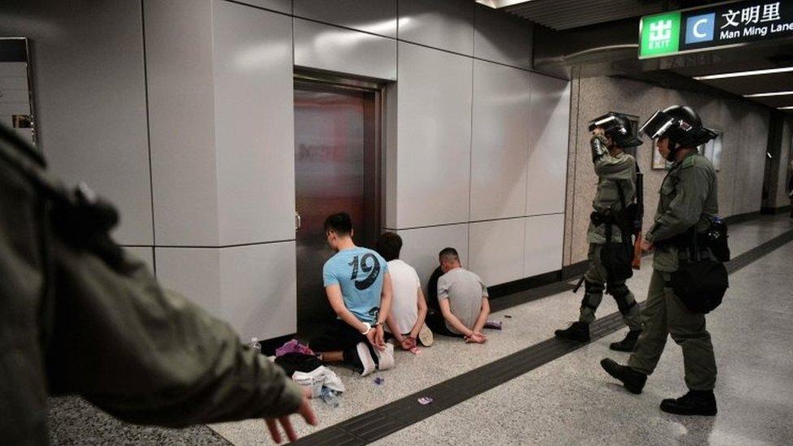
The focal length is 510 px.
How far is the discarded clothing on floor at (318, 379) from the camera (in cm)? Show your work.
Opposite edges: (291, 377), (345, 391)
Physical span ≈ 35.7 cm
Span in the image = √((345 − 291)² + (391 − 377)²) = 56 px
Distance = focal length × physical span / span in the image = 510 × 35.7 / 56 = 325.1 cm
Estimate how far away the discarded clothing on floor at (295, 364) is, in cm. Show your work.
Opposite edges: (277, 365), (317, 356)
Physical span ≈ 26.8 cm
Span in the image = √((317 − 277)² + (365 − 356)²) = 41 px
Distance = focal length × physical span / span in the image = 510 × 26.8 / 41 = 333.4 cm
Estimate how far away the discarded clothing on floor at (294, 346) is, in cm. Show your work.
Opposite edges: (274, 354), (314, 352)
Physical span ≈ 27.9 cm
Span in the image = √((314 − 274)² + (354 − 352)²) = 40 px
Distance = focal length × physical span / span in the image = 510 × 27.9 / 40 = 355.7 cm
